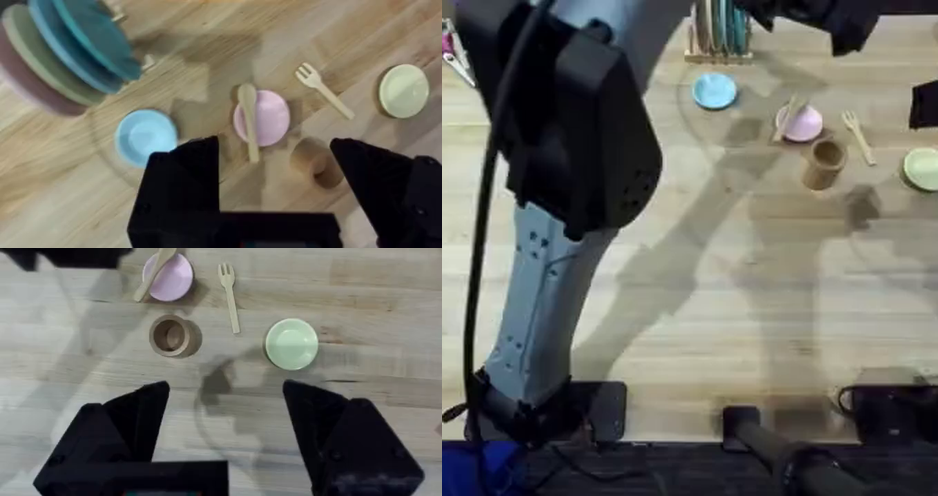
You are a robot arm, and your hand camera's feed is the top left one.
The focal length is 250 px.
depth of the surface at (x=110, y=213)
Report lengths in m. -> 0.350 m.
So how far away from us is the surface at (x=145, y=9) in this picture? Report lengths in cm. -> 32.6 cm.
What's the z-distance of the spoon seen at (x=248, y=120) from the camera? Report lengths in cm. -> 34.2 cm.
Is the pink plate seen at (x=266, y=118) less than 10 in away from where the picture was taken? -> No.
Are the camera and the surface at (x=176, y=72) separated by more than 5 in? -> Yes.
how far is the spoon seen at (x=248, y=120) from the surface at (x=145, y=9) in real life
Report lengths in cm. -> 19.8 cm.
